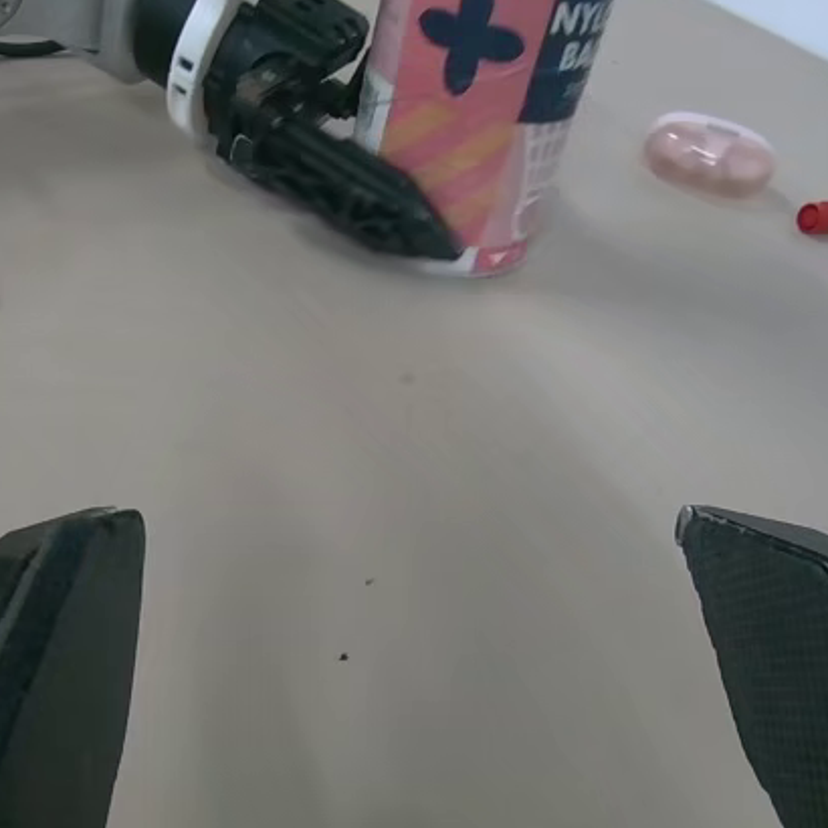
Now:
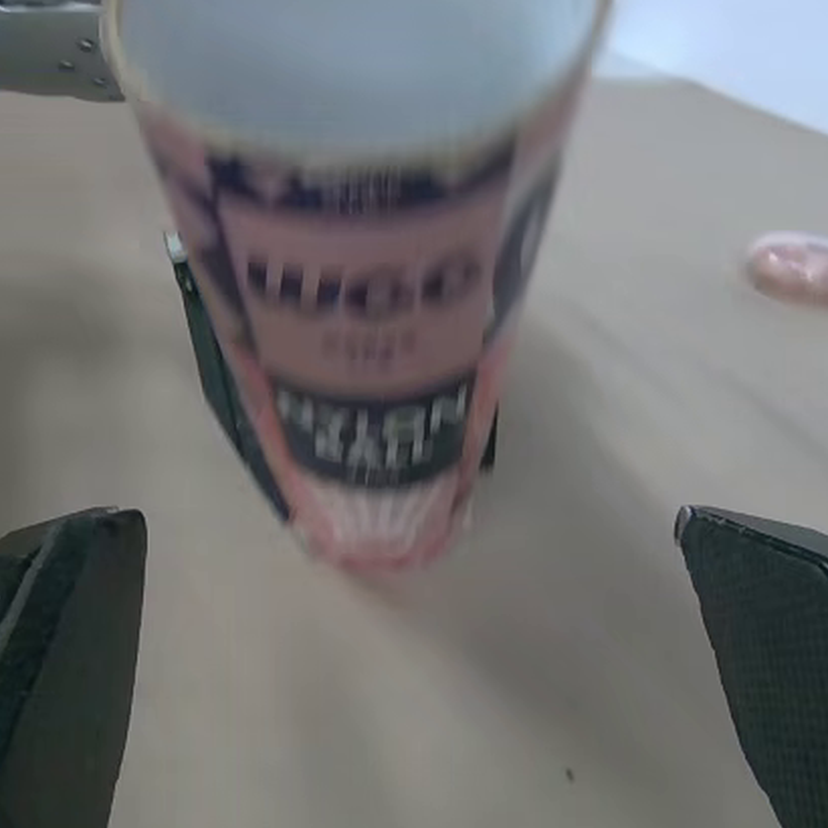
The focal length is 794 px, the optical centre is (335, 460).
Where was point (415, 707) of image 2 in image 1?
[189, 583]
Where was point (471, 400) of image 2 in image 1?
moved
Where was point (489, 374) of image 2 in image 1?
moved
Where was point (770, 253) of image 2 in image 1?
[670, 132]
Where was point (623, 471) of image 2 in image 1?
[474, 346]
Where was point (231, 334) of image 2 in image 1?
moved
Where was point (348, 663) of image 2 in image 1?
hidden
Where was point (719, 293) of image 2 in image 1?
[614, 173]
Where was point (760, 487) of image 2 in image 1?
[618, 371]
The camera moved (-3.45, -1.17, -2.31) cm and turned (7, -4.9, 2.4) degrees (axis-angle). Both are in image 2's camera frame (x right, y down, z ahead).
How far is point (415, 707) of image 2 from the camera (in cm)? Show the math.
In image 1: (189, 583)
Lens distortion: small
Without the rotation = (189, 583) rotated by (-7, 4.9, -2.4) degrees = (263, 687)
Parallax in x = 263 - 415 = -152 px
Pixels from centre = 263 - 335 = -72 px
Depth = (focal length * move right - pixels from centre * move ahead) / parallax = (794 * (-3.45) - (-72) * (-2.31)) / (-152) = (-2739.3 - 166.32) / (-152) = -2905.62 / (-152) = 19.1 cm
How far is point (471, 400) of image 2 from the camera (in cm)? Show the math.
In image 1: it moved, so can't triangulate
Depth ~ 15.0 cm
